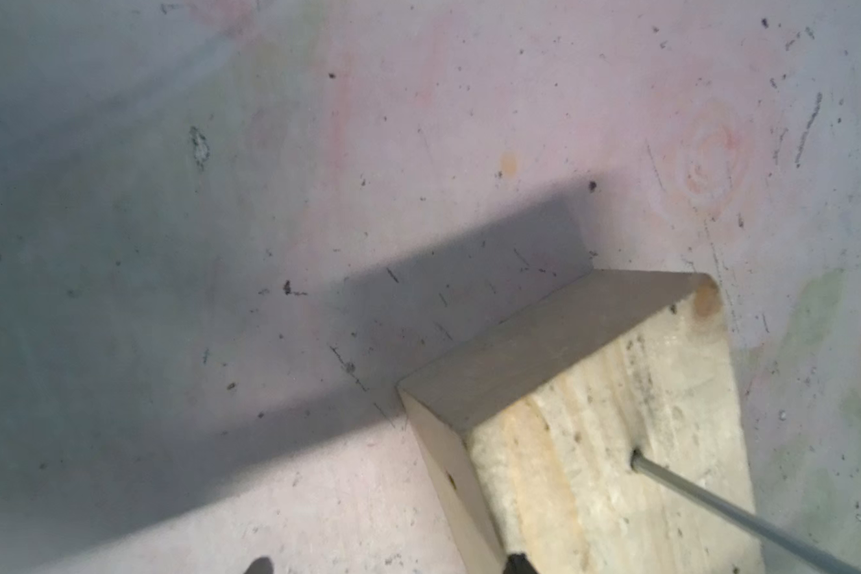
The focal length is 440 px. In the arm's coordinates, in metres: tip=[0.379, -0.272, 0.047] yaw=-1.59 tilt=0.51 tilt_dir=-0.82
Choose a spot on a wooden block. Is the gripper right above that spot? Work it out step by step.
Wooden block: at (603, 374)
Spot straight below the gripper: (348, 495)
Error right in the image ≈ 0.048 m
Error up in the image ≈ 0.036 m
Image right, in the arm's axes = (cos(yaw), sin(yaw)) = (cos(-1.59), sin(-1.59)) = (-0.019, -1.000)
Image up, in the arm's axes = (-sin(yaw), cos(yaw)) = (1.000, -0.019)
Move = error right × image right + error up × image up = 0.048 × (-0.019, -1.000) + 0.036 × (1.000, -0.019) = (0.035, -0.049) m
Target = tip + move = (0.379, -0.272) + (0.035, -0.049) = (0.414, -0.321) m
Distance to move = √(0.035² + (-0.049)²) = 0.060 m
Lined up (within 0.02 m)? 0.060 ≥ 0.02, so no
